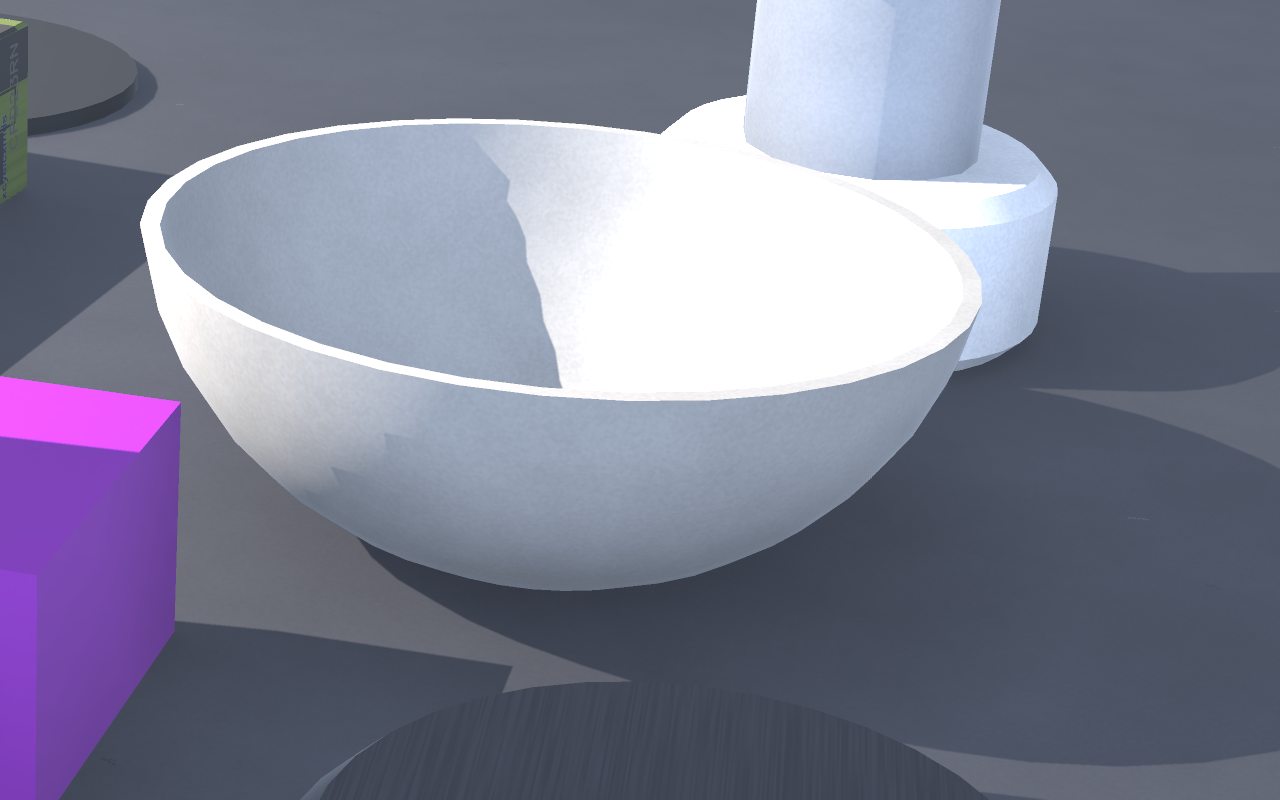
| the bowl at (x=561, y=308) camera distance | 0.471 m. |
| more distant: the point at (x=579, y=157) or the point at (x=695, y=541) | The point at (x=579, y=157). |
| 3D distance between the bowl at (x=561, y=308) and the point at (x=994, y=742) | 0.133 m. |
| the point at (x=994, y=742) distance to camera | 0.374 m. |
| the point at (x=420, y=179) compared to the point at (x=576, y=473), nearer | The point at (x=576, y=473). |
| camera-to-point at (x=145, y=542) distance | 0.360 m. |
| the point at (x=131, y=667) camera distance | 0.362 m. |
